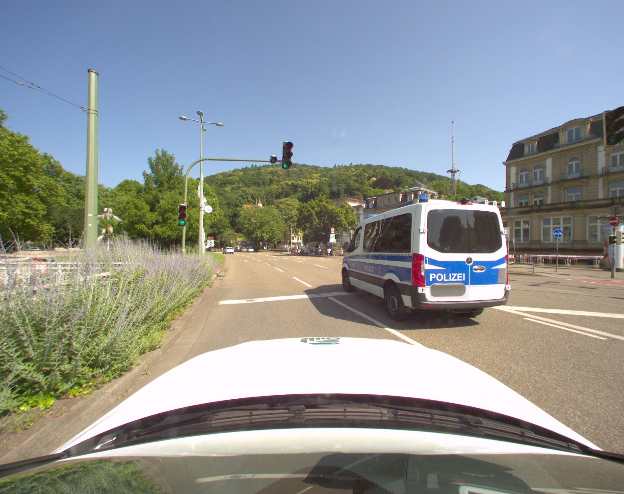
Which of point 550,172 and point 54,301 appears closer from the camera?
point 54,301

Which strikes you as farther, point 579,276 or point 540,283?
point 579,276

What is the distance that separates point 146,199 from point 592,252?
56.6m

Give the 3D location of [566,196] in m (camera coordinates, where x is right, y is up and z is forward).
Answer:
(34.29, 6.72, 32.27)

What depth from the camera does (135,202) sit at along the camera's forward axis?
33.5 metres

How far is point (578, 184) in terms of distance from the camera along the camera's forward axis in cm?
3118

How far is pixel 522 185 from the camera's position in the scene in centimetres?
3664

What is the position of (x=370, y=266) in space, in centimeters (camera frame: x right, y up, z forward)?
(145, -47, 609)

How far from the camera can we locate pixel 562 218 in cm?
2831

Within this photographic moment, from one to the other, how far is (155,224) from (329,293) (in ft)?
145

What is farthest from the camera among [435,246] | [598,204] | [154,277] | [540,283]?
[598,204]

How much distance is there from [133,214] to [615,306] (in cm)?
4253

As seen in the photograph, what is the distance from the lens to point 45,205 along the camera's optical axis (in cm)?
4684

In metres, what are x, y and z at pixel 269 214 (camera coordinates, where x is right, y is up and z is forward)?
(-13.24, 10.06, 76.33)

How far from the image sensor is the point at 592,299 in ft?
24.8

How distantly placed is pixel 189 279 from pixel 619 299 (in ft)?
41.5

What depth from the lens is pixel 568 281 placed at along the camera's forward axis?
12.9 m

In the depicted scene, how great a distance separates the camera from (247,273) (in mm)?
14245

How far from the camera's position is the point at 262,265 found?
66.6 ft

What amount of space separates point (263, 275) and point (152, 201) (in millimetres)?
33132

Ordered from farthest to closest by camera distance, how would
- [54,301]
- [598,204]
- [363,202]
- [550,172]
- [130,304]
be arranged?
[363,202], [550,172], [598,204], [130,304], [54,301]

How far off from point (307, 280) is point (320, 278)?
1086 millimetres

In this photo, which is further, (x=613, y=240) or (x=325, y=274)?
(x=613, y=240)
